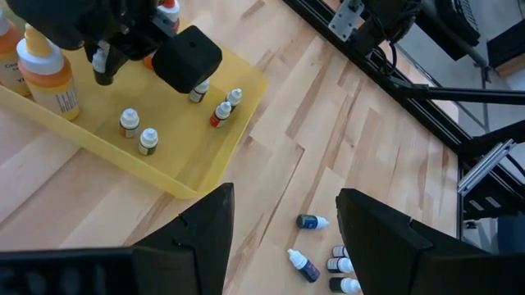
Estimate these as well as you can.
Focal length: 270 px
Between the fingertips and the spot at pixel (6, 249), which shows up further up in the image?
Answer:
the fingertips
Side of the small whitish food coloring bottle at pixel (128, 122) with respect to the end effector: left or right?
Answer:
left
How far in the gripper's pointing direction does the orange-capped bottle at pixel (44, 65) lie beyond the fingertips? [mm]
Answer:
roughly 120 millimeters
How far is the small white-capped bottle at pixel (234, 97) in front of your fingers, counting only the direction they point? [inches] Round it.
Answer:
roughly 10 inches
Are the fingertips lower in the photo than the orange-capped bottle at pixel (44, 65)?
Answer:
yes
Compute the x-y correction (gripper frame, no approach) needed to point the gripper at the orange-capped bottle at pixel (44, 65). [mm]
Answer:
left 184 millimeters and up 47 millimeters
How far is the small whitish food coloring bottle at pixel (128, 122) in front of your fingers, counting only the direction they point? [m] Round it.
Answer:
roughly 0.17 meters
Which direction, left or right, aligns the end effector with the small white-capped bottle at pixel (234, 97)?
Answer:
left
